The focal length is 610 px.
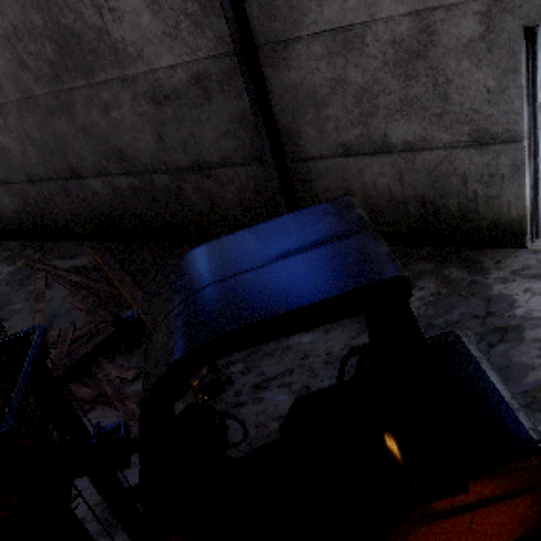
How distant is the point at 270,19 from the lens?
730 cm

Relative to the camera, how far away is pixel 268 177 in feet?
27.7

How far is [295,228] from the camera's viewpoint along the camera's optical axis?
3221mm

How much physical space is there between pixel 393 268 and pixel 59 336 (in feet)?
22.5

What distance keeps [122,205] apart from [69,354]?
3.69 metres

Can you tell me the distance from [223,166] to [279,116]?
4.12ft

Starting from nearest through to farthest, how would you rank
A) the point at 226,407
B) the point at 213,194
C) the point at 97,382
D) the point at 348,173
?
1. the point at 226,407
2. the point at 97,382
3. the point at 348,173
4. the point at 213,194

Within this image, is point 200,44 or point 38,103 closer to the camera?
point 200,44

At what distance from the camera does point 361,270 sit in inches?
104

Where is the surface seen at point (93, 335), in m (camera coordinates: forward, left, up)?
(7.59, 2.22, -0.85)

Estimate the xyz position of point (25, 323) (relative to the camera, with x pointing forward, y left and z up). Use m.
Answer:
(9.14, 3.70, -0.85)

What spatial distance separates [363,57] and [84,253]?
621cm

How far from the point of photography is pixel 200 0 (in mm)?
7664

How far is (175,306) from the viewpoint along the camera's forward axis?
299cm

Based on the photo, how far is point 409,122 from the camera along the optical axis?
23.0ft

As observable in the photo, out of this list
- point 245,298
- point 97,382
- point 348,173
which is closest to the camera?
point 245,298

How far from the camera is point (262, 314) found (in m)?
2.56

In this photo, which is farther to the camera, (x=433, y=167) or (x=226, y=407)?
(x=433, y=167)

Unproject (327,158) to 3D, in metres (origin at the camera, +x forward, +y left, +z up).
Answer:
(7.79, -0.68, 1.27)

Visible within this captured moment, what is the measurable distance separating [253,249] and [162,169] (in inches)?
260

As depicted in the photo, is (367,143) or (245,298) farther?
(367,143)

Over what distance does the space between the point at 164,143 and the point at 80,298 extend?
257cm

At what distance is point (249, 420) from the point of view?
5.66 m
